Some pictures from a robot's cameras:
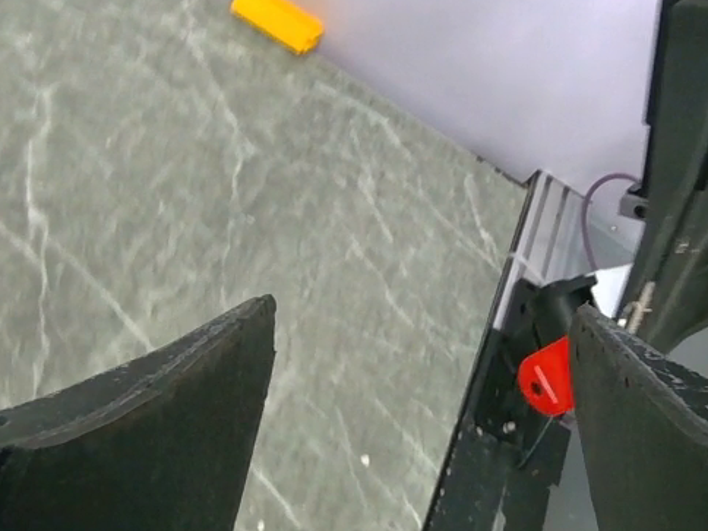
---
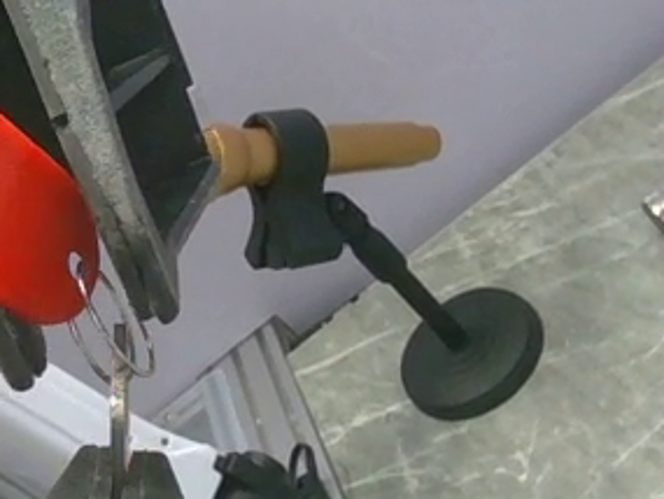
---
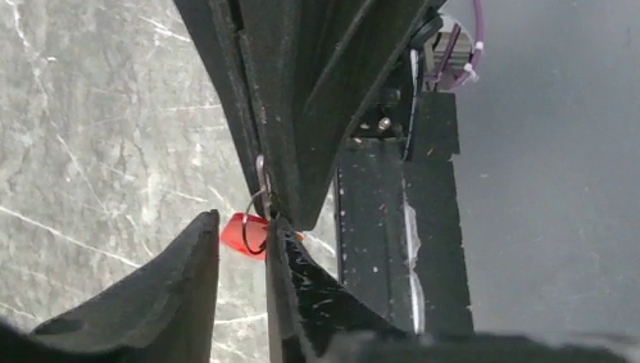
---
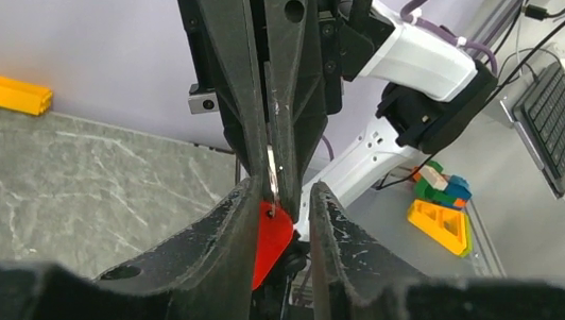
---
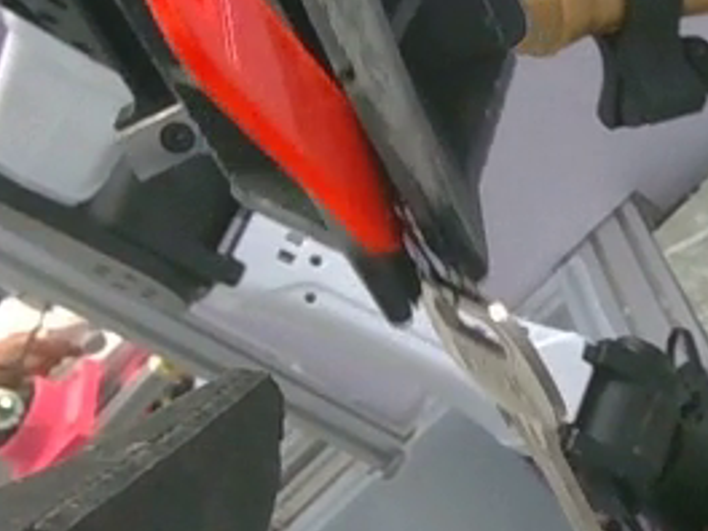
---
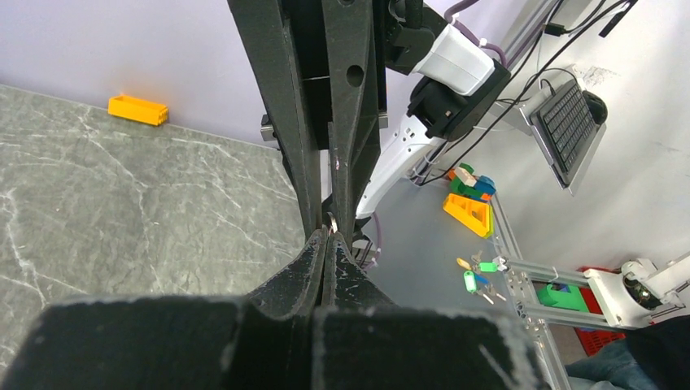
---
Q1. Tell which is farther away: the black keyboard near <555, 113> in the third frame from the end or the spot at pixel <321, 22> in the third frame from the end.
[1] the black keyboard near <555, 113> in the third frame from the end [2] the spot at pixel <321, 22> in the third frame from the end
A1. [1]

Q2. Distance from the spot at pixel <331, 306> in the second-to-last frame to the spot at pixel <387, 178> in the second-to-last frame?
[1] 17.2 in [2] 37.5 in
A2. [1]

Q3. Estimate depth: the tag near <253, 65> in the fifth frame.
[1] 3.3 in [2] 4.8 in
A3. [2]

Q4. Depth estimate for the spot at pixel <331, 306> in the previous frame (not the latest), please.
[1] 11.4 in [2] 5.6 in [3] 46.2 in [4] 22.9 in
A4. [4]

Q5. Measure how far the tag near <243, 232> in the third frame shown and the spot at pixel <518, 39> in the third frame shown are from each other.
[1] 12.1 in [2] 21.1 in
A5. [2]

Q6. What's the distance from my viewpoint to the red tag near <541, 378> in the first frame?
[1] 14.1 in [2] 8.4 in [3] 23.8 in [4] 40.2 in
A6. [2]

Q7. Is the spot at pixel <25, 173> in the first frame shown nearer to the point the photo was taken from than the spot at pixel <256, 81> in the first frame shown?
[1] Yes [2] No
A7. [1]

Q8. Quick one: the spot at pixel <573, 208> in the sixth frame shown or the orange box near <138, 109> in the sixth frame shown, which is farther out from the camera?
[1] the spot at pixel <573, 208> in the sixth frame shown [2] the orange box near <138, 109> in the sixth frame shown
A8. [1]

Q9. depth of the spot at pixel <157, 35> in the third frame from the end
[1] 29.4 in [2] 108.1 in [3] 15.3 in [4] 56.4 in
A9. [1]

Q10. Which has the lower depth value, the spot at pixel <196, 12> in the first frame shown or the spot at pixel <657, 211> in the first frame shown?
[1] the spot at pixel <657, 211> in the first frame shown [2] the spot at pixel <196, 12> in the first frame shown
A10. [1]

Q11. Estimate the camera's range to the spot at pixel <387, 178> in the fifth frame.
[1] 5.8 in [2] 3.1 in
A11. [1]

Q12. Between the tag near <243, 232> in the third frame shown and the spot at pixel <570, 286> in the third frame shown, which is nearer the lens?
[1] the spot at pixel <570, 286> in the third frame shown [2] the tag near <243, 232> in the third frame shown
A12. [2]

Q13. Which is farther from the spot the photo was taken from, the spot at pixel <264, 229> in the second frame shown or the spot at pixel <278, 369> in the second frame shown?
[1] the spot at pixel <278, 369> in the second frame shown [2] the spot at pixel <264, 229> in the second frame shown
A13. [1]

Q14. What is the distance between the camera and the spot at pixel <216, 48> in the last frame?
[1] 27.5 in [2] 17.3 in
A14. [1]

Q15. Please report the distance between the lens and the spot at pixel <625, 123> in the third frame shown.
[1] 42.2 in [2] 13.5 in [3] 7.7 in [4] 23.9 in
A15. [4]

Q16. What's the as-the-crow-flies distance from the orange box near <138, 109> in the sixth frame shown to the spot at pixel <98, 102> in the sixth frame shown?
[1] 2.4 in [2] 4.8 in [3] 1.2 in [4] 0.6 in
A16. [2]

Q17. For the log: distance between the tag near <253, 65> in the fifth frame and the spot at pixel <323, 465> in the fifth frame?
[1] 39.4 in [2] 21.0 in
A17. [1]

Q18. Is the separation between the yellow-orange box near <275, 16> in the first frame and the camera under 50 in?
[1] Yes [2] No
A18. [1]

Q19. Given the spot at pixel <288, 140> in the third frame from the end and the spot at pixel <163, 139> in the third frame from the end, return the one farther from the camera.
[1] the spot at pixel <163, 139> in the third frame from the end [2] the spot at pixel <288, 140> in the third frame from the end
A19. [1]

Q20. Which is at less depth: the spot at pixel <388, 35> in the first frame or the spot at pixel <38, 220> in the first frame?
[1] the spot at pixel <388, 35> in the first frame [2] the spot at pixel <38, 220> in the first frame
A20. [2]

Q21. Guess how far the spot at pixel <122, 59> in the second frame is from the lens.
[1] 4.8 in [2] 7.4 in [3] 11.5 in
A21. [2]

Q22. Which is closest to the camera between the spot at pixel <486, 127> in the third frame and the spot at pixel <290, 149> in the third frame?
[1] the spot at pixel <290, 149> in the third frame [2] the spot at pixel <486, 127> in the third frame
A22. [1]

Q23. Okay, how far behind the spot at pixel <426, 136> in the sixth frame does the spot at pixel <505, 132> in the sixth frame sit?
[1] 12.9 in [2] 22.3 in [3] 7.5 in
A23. [2]

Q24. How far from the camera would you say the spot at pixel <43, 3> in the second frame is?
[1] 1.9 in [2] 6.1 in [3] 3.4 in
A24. [2]

